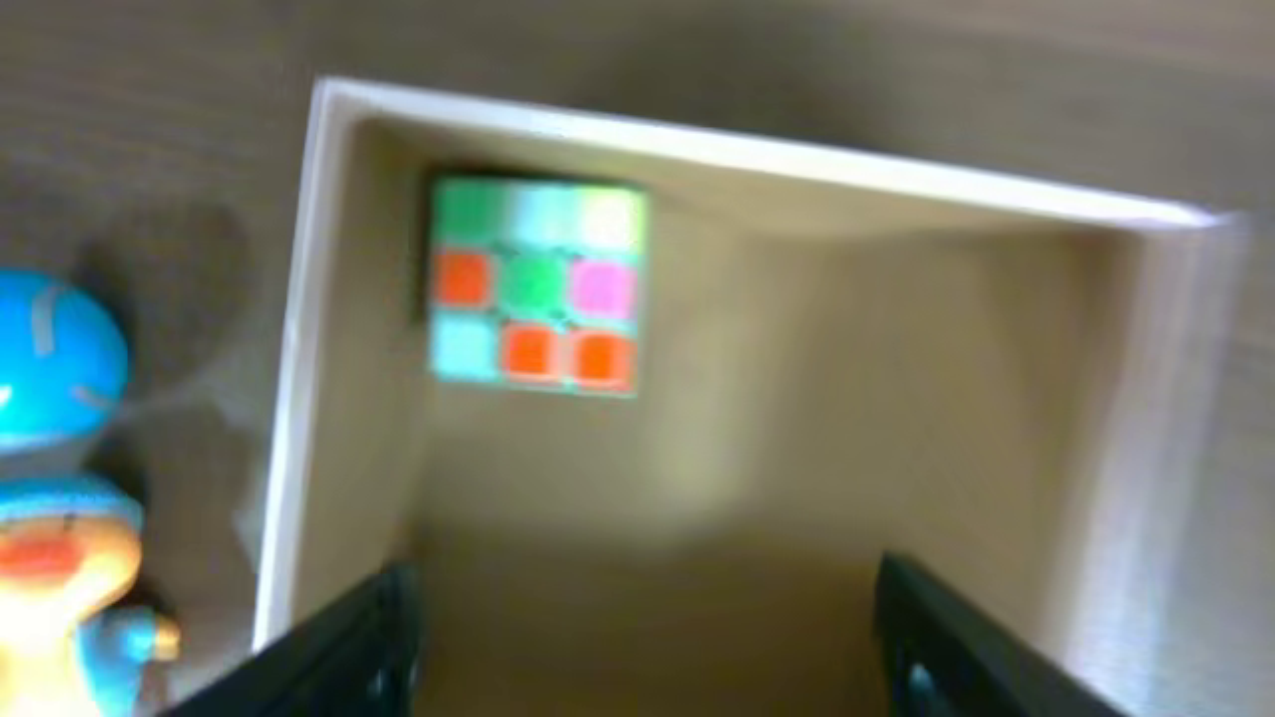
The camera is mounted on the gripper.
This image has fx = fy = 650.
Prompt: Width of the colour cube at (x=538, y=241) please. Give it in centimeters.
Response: Around 5.8 centimeters, I'd say.

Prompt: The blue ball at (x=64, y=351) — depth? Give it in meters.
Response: Close to 0.207 meters.

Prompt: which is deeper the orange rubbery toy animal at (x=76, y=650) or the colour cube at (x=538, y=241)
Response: The orange rubbery toy animal, it's more distant.

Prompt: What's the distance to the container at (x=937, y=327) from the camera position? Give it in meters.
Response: 0.235 meters from the camera.

